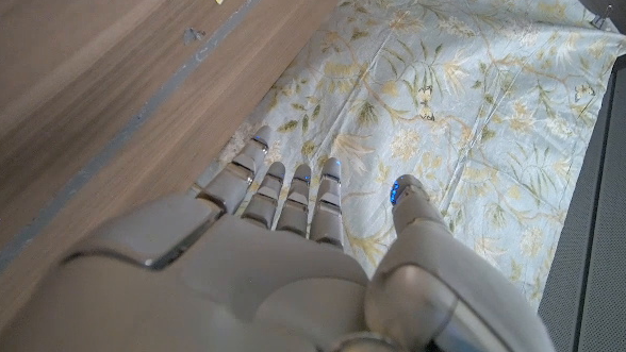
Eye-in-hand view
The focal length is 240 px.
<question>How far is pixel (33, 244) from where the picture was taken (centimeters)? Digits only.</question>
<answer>19.0</answer>
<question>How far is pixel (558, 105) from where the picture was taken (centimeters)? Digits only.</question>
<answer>72.4</answer>
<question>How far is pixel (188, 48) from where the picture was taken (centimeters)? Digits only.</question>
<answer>22.4</answer>
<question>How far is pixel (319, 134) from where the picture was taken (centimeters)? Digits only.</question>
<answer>53.6</answer>
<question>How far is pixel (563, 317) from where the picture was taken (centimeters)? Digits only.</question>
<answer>102.3</answer>
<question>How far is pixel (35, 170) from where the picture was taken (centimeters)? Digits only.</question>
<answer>15.7</answer>
